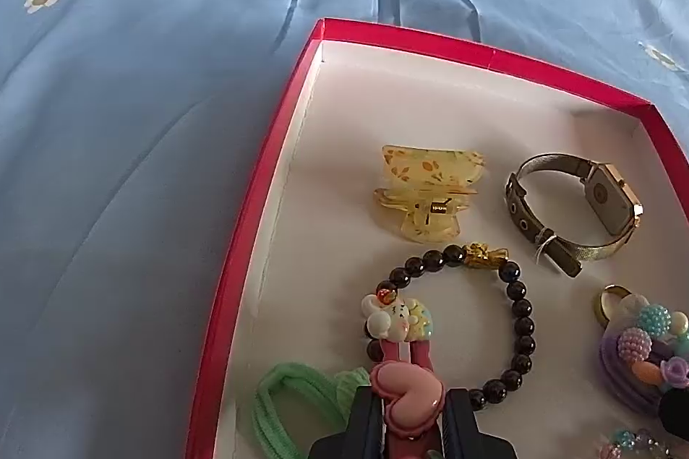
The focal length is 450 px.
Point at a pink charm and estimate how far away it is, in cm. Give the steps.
Location: (413, 392)
Opposite edges: (387, 403), (442, 383)
Size in pixels = √((442 - 387)² + (403 - 383)²) = 59 px
Actual size ≈ 1.5 cm
Distance = focal length × actual size / size in pixels = 450 × 1.5 / 59 = 11.4 cm
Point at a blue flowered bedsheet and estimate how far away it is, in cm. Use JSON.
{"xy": [87, 4], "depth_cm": 23.9}
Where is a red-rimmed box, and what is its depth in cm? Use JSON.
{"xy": [360, 79], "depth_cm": 22.0}
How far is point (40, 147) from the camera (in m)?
0.170
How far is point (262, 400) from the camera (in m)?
0.122
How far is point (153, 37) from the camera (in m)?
0.233
